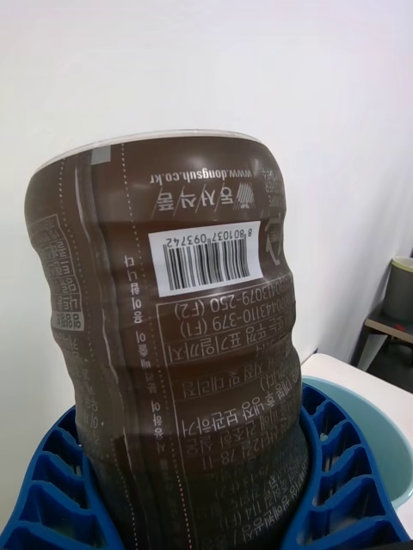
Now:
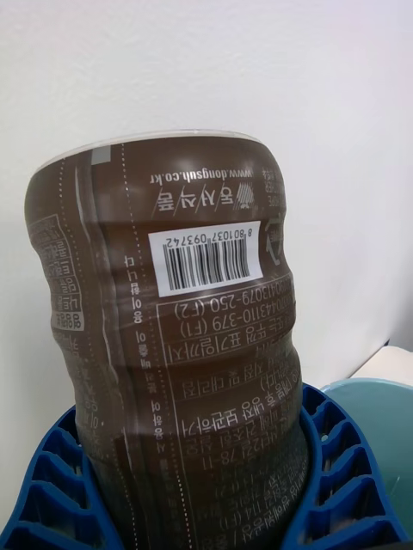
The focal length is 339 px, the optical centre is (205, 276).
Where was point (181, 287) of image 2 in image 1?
moved
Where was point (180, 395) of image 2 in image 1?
moved
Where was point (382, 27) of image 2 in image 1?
[297, 116]
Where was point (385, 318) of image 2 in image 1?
[312, 329]
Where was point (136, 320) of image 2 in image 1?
moved
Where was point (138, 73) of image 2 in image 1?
hidden
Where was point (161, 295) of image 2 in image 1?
moved
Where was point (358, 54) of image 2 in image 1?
[280, 135]
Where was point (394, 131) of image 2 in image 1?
[311, 184]
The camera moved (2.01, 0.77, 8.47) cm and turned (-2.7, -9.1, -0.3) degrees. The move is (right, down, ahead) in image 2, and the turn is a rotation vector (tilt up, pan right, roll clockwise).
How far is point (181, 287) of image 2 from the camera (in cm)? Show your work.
Match in image 1: it moved, so can't triangulate
Depth by eye: about 6.4 cm
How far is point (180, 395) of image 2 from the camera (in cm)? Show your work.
Match in image 1: it moved, so can't triangulate
Depth by eye: about 6.5 cm
